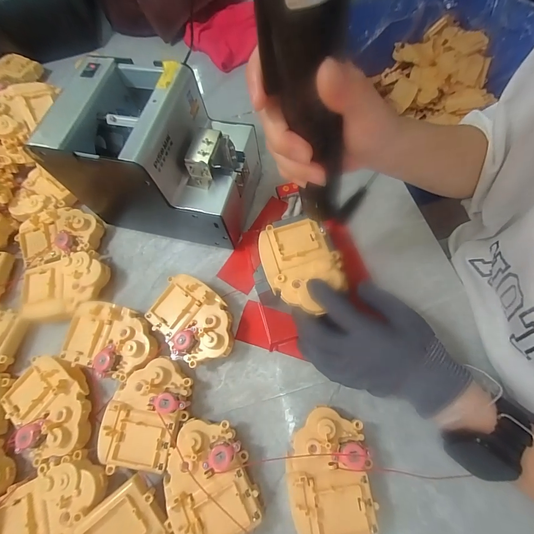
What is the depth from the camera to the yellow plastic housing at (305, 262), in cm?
29.9
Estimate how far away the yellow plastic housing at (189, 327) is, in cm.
32.4
